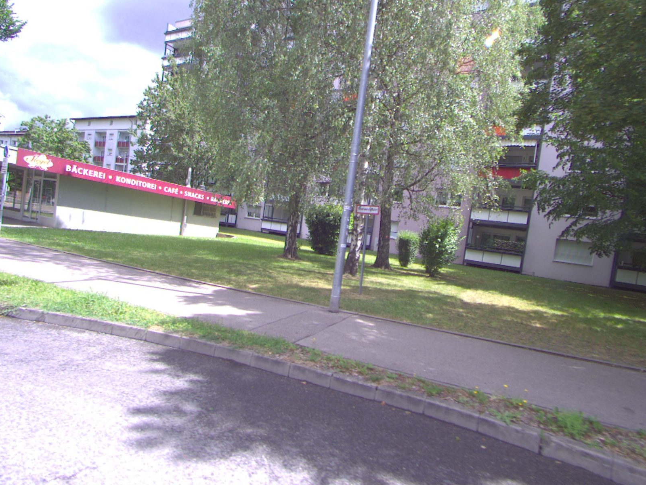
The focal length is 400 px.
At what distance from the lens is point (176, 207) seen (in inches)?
1031

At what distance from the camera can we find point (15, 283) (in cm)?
669

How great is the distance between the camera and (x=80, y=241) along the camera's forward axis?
14418mm

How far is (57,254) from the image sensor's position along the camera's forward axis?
10696 mm

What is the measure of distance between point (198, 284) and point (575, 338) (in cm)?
760

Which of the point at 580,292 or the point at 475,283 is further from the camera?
the point at 580,292

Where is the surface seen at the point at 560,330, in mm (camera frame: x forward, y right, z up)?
(8160, 4923, -1762)

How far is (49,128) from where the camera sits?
59517 mm

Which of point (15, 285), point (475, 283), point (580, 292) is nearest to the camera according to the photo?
point (15, 285)

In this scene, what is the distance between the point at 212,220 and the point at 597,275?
2549cm

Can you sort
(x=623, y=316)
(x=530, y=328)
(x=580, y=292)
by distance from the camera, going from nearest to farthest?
1. (x=530, y=328)
2. (x=623, y=316)
3. (x=580, y=292)

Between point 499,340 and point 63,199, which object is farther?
point 63,199

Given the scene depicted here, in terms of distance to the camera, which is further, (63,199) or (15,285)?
(63,199)

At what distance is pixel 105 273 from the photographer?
8.80m

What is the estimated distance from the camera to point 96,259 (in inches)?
411

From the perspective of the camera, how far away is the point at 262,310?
6821mm

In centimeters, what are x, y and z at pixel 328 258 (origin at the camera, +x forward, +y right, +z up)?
(2013, 25, -80)

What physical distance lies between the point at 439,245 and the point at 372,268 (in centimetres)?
305

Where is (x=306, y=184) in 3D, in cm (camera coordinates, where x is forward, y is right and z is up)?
(984, -41, 135)

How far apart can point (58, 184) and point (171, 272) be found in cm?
1451

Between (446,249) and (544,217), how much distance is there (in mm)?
13980

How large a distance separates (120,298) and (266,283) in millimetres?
3674

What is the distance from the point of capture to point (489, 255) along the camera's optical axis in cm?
2664
